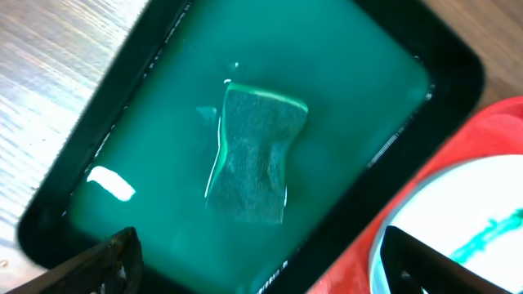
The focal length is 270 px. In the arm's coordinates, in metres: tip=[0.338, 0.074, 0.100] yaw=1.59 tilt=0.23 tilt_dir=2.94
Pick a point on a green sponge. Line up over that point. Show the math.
Green sponge: pixel (255, 153)
Where the gripper would land: (255, 168)
Error right in the image ≈ 0.000 m
Error up in the image ≈ 0.010 m
Image right, in the arm's axes = (cos(yaw), sin(yaw)) = (cos(1.59), sin(1.59)) = (-0.019, 1.000)
Image up, in the arm's axes = (-sin(yaw), cos(yaw)) = (-1.000, -0.019)
Move = error right · image right + error up · image up = 0.000 · (-0.019, 1.000) + 0.010 · (-1.000, -0.019) = (-0.010, 0.000) m
Target = tip + move = (0.338, 0.074) + (-0.010, 0.000) = (0.328, 0.074) m
Length of the move = √((-0.010)² + 0.000²) = 0.010 m
Lined up to begin with (within 0.02 m)? 0.010 < 0.02, so yes
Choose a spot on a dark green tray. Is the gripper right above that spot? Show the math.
Dark green tray: pixel (163, 106)
Where the gripper would land: (255, 168)
Error right in the image ≈ -0.063 m
Error up in the image ≈ 0.039 m
Image right, in the arm's axes = (cos(yaw), sin(yaw)) = (cos(1.59), sin(1.59)) = (-0.019, 1.000)
Image up, in the arm's axes = (-sin(yaw), cos(yaw)) = (-1.000, -0.019)
Move = error right · image right + error up · image up = -0.063 · (-0.019, 1.000) + 0.039 · (-1.000, -0.019) = (-0.038, -0.064) m
Target = tip + move = (0.338, 0.074) + (-0.038, -0.064) = (0.300, 0.010) m
Length of the move = √((-0.038)² + (-0.064)²) = 0.074 m
Lined up (within 0.02 m)? 0.074 ≥ 0.02, so no
